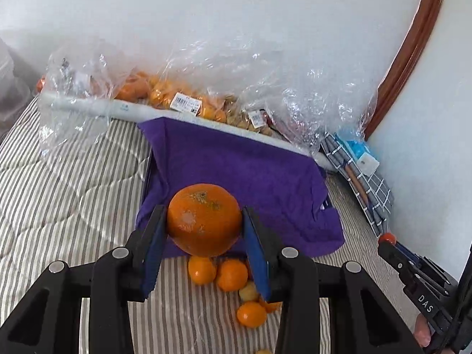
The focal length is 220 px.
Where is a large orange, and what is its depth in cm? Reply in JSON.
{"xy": [204, 215], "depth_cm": 10.4}
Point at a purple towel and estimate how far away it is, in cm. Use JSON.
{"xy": [282, 183], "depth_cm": 38.8}
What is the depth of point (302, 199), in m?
0.374
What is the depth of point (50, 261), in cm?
18.2
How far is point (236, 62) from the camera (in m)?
0.455
